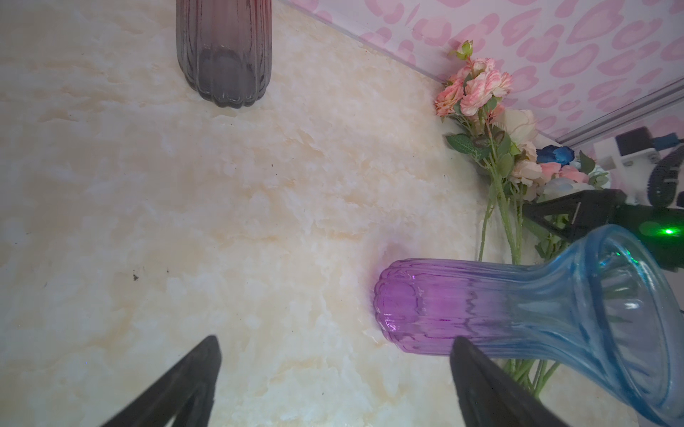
Q: Let me know the depth of pixel (163, 145). I need it in inches. Round it.
A: 10
Q: How far into the scene is pixel (431, 332), counting from the camera, in inches? Round it.
A: 9
Q: How far is pixel (571, 57) to pixel (399, 161), in inches? Round it.
A: 17
Q: If I'm looking through this camera, how far away is pixel (401, 393), in inches? Round it.
A: 12
